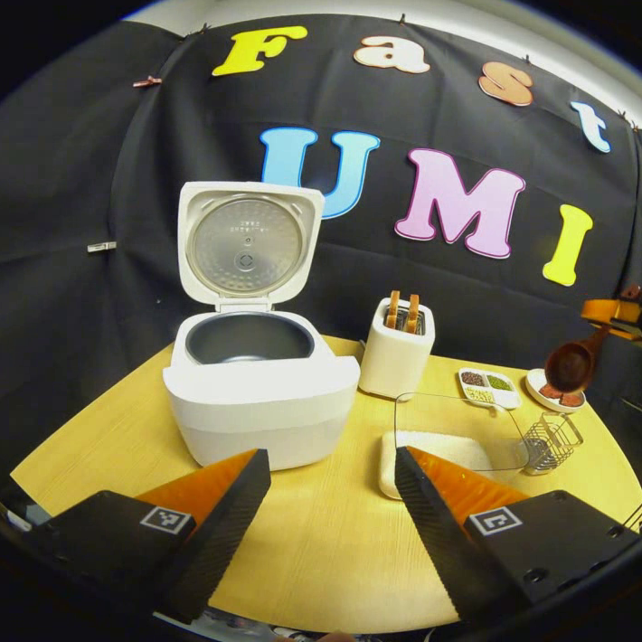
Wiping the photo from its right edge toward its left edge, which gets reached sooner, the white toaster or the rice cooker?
The white toaster
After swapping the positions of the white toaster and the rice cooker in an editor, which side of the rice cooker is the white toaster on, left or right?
Left
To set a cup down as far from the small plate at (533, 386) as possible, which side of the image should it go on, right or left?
Left
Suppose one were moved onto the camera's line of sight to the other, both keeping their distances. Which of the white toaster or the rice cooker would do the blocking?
The rice cooker
